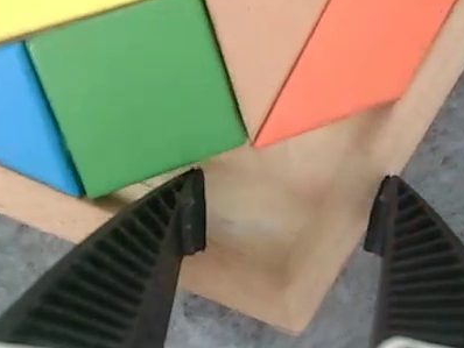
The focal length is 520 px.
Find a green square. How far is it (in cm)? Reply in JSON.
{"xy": [134, 79], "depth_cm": 11.2}
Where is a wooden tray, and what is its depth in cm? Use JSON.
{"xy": [289, 201], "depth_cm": 12.8}
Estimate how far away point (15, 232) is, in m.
0.121
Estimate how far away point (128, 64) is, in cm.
11.1
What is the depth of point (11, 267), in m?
0.123
